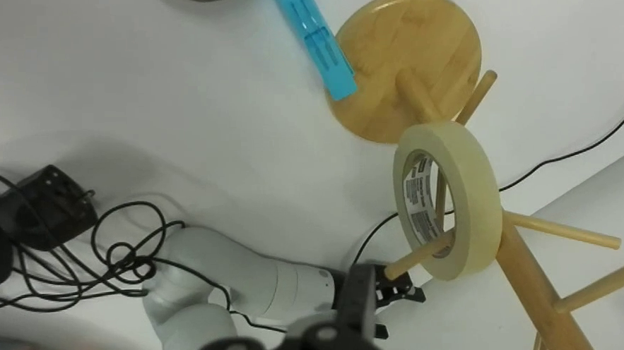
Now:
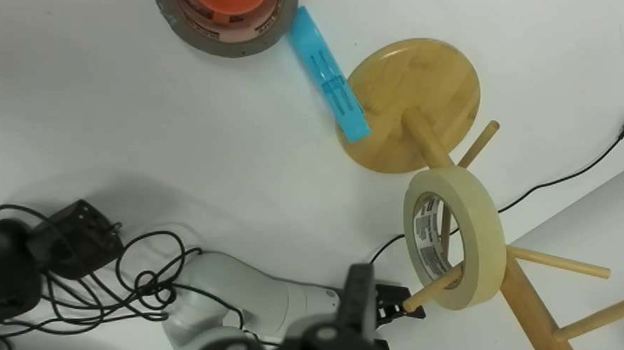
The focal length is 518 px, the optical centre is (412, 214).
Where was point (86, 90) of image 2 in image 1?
[48, 41]
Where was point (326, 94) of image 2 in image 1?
[309, 47]
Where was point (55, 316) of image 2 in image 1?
[29, 291]
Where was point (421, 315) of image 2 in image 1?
[421, 298]
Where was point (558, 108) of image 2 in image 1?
[567, 74]
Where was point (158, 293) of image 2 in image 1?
[137, 268]
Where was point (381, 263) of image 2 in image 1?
[376, 242]
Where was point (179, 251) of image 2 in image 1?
[159, 224]
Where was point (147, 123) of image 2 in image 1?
[117, 81]
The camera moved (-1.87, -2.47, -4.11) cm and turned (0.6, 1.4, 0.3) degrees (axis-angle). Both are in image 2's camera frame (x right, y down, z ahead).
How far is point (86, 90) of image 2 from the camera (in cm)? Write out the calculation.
In image 1: (48, 41)
Lens distortion: small
With the camera's turn undone = (48, 41) rotated by (-0.6, -1.4, -0.3) degrees = (29, 46)
Shift in x = 29 - 86 = -57 px
Pixels from centre = 29 - 412 = -383 px
Depth = (focal length * move right - pixels from centre * move ahead) / shift = (518 * (-1.87) - (-383) * (-4.11)) / (-57) = (-968.66 - 1574.13) / (-57) = -2542.79 / (-57) = 44.6 cm
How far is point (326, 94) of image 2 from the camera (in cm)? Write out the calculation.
In image 1: (309, 47)
Lens distortion: small
With the camera's turn undone = (309, 47) rotated by (-0.6, -1.4, -0.3) degrees = (295, 53)
Shift in y = 53 - 94 = -41 px
Pixels from centre = 53 - 214 = -161 px
Depth = (focal length * move down - pixels from centre * move ahead) / shift = (518 * (-2.47) - (-161) * (-4.11)) / (-41) = (-1279.46 - 661.71) / (-41) = -1941.17 / (-41) = 47.3 cm
